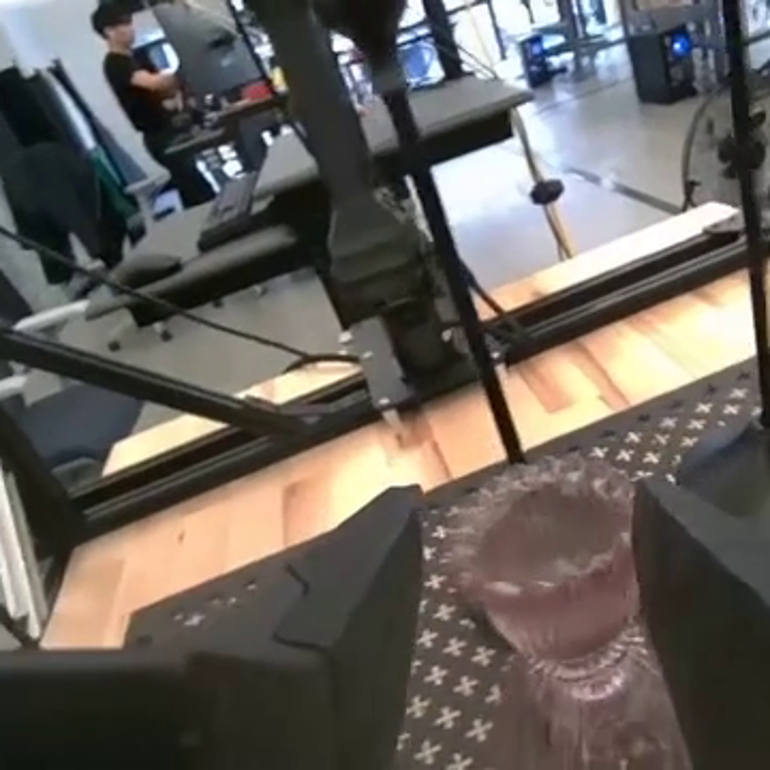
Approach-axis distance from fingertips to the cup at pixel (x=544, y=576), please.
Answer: Around 0.013 metres to go.
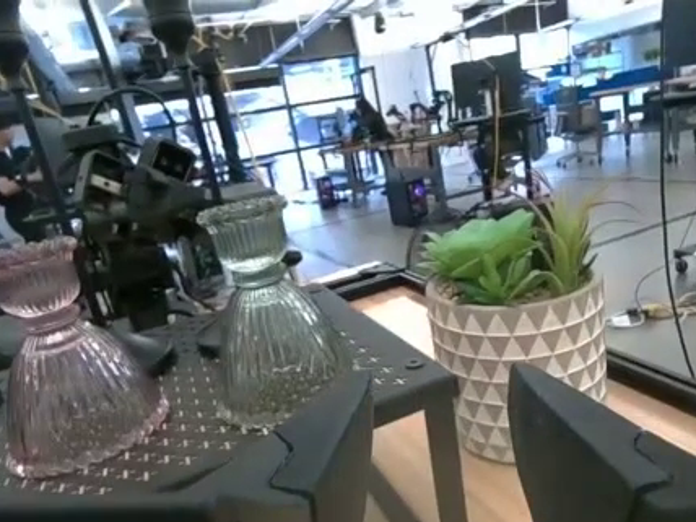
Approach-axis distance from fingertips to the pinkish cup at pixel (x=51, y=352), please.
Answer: Around 0.107 metres to go.
